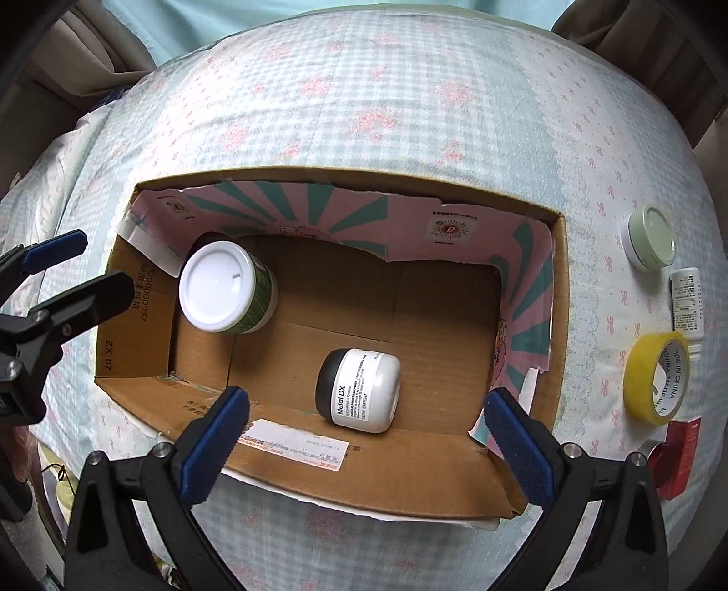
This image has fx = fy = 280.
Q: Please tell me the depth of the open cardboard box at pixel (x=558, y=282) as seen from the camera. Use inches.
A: The depth is 4.5 in.
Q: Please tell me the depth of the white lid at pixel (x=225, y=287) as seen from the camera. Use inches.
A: The depth is 7.2 in.
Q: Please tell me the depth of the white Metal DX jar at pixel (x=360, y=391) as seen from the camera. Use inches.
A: The depth is 6.4 in.
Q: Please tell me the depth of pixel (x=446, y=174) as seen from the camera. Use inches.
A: The depth is 8.8 in.
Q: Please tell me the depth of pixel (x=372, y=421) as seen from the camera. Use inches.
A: The depth is 6.4 in.
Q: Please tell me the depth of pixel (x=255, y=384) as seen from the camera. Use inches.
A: The depth is 8.8 in.
